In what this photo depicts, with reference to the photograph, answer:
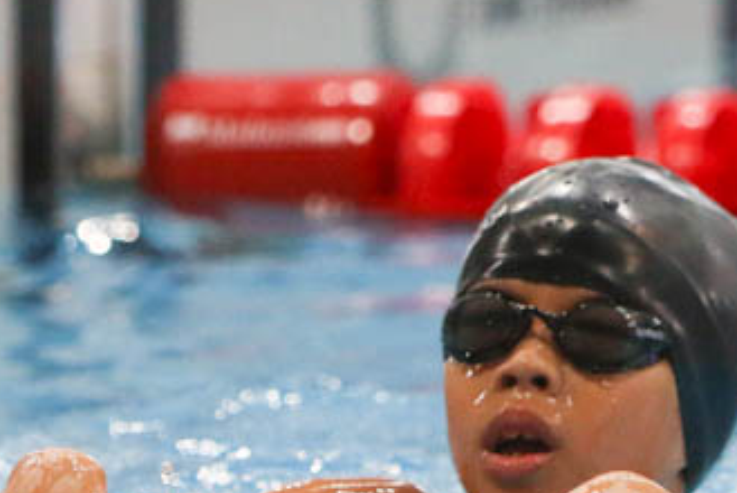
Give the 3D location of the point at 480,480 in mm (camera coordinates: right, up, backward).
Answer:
(174, -364, -7067)

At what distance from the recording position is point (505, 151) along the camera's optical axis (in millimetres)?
22169

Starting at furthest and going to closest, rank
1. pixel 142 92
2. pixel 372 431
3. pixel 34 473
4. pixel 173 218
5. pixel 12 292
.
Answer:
pixel 142 92, pixel 173 218, pixel 12 292, pixel 372 431, pixel 34 473

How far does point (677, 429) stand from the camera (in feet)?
23.8

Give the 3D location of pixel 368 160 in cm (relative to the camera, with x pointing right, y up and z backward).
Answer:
(0, 43, -2253)

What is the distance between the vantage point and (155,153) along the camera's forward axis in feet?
78.9

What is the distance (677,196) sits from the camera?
7439 mm

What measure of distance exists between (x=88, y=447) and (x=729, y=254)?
12.5 ft

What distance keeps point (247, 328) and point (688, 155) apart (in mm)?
6078

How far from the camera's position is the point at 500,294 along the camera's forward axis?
23.4 ft

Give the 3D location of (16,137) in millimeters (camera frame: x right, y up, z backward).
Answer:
(-1848, 571, -23904)

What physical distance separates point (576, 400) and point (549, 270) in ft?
0.79

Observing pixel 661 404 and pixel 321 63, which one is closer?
pixel 661 404

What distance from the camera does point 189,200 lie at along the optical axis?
77.1 ft

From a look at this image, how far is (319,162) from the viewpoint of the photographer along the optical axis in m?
22.8

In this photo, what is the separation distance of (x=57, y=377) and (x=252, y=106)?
33.8 feet

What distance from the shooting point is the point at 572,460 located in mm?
6965

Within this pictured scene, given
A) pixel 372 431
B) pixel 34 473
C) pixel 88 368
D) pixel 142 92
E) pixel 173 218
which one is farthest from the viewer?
pixel 142 92

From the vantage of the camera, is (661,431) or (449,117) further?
(449,117)

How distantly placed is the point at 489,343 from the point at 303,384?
5.52m

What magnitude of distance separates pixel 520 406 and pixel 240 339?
7.41m

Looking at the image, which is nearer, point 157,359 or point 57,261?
point 157,359

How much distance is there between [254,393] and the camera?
12.3 metres
